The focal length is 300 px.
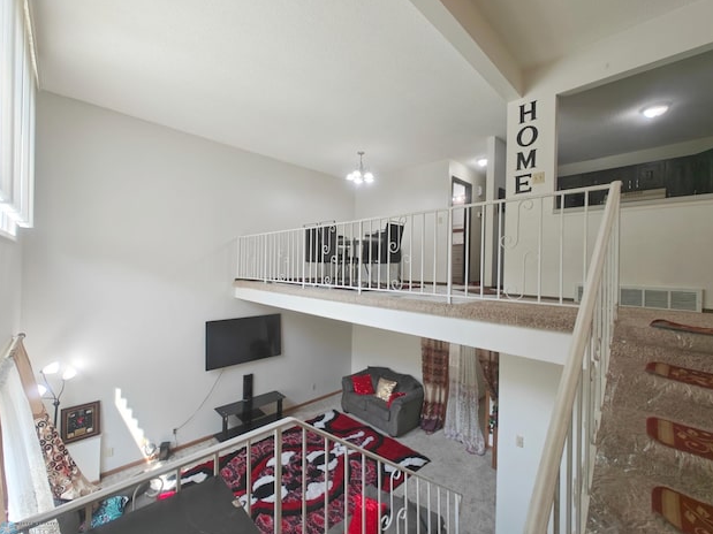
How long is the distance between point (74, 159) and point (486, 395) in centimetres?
643

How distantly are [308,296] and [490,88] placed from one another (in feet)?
9.69

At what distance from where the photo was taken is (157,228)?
13.7 ft

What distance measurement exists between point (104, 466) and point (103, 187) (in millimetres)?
3439

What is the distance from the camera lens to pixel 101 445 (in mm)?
3785

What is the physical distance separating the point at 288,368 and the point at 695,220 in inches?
221

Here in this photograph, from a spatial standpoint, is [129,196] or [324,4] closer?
[324,4]

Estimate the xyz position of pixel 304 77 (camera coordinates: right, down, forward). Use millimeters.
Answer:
(-513, -1890, 3012)

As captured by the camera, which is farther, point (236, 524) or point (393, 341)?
point (393, 341)

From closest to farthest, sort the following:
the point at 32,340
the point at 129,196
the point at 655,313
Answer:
the point at 655,313, the point at 32,340, the point at 129,196

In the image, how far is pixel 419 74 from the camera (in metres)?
2.92

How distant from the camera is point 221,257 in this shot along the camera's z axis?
485cm

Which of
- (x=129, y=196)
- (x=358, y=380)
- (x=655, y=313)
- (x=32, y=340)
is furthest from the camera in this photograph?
(x=358, y=380)

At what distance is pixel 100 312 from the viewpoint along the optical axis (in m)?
3.79

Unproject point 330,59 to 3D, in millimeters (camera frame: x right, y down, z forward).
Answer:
(-236, -1875, 2720)

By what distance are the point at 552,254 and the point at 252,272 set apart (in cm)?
410

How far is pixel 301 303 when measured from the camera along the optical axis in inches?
143

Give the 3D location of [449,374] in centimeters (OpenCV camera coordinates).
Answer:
(164, 188, 533)

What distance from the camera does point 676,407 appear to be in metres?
1.24

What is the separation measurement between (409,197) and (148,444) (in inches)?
220

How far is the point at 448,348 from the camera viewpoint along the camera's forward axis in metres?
5.33

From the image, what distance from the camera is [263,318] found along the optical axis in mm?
5297

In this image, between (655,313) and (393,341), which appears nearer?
(655,313)
